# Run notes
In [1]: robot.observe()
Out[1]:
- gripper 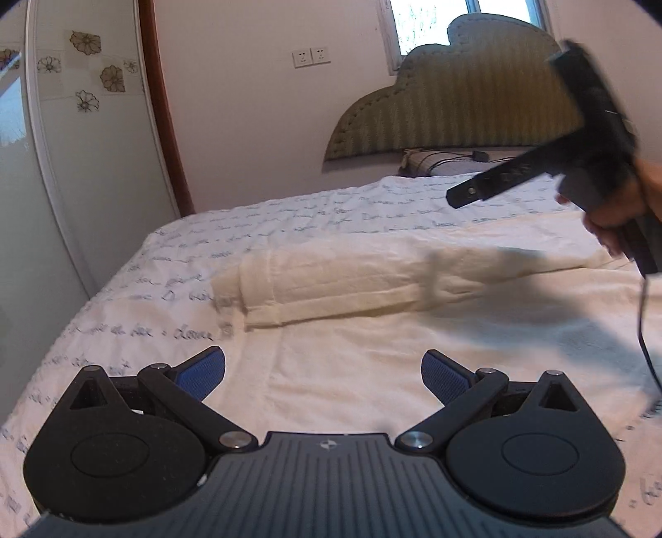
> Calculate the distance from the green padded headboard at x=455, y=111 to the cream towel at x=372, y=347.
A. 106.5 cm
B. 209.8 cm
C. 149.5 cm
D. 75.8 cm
C. 149.5 cm
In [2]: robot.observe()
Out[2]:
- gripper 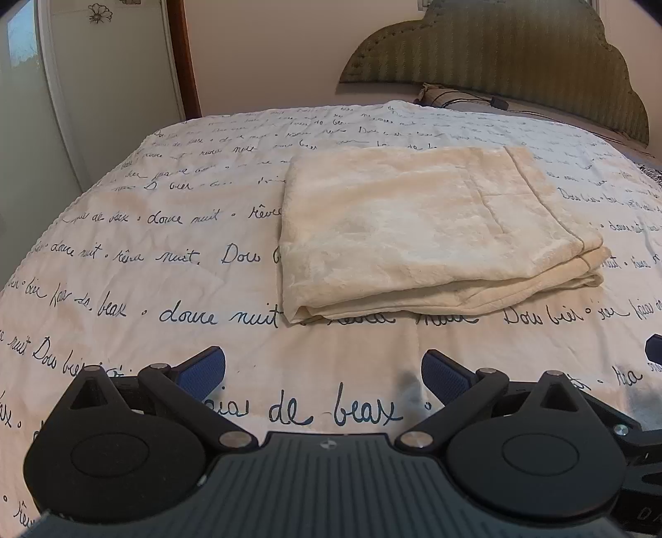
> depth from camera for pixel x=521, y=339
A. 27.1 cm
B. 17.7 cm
B. 17.7 cm
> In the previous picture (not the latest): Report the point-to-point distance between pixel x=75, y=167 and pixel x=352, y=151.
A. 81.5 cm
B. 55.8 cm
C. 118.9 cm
C. 118.9 cm
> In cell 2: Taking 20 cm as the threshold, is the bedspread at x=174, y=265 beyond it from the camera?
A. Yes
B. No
A. Yes
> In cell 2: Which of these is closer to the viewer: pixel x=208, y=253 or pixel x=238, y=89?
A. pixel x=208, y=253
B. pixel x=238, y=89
A. pixel x=208, y=253
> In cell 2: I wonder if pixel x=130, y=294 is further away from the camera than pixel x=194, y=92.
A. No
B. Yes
A. No
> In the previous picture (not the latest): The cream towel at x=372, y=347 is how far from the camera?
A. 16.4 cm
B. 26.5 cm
B. 26.5 cm
